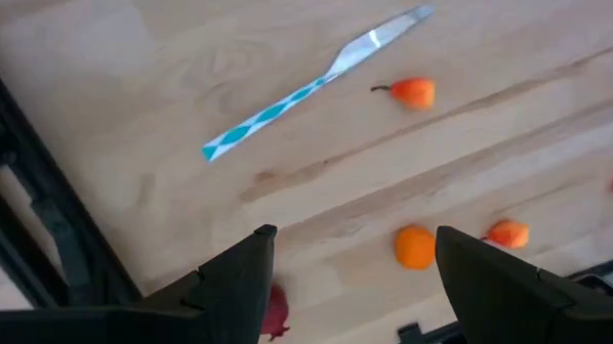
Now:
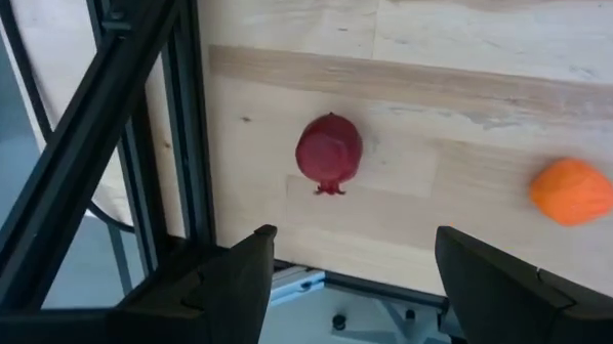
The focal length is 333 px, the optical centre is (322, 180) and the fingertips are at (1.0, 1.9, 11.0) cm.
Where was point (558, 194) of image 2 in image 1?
[411, 250]
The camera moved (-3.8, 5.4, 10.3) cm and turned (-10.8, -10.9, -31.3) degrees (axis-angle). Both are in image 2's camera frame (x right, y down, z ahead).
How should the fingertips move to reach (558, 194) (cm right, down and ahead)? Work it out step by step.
Same point in image 1: (411, 250)
Lens distortion: small
With the camera's turn undone = (411, 250) rotated by (10.8, 10.9, 31.3) degrees = (441, 245)
Parallax in x = 441 − 558 = -117 px
Pixels from centre = 441 − 322 = 119 px
Depth = (focal length × move right − pixels from centre × move ahead) ÷ parallax = (333 × (-3.8) − 119 × 10.3) ÷ (-117) = (-1265.4 − 1225.7) ÷ (-117) = -2491.1 ÷ (-117) = 21.3 cm
Right of the camera = (x − centre x) × depth ÷ focal length = (558 − 322) × 21.3 ÷ 333 = 15.1 cm
Down from the camera = (y − centre y) × depth ÷ focal length = (194 − 180) × 21.3 ÷ 333 = 0.9 cm
From the fingertips = (right, down, depth) − fingertips = (15.1, 0.9, 21.3) − (1.0, 1.9, 11.0) = (14.1, -1.0, 10.3) cm
Between the fingers? no
